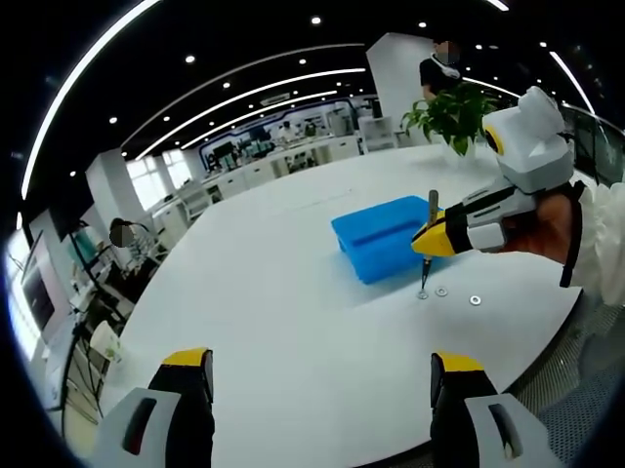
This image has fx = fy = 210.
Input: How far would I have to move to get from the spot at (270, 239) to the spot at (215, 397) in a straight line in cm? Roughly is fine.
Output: I get 34 cm.
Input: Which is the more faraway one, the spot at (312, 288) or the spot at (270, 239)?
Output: The spot at (270, 239) is further.
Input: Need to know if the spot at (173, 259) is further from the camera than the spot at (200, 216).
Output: no
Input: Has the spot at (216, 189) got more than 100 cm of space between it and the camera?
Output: yes
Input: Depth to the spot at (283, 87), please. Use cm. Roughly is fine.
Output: Roughly 397 cm.
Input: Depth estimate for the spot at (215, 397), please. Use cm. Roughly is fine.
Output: Maybe 17 cm.
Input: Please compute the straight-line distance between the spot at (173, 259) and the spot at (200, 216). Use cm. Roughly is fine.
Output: Estimated: 41 cm.
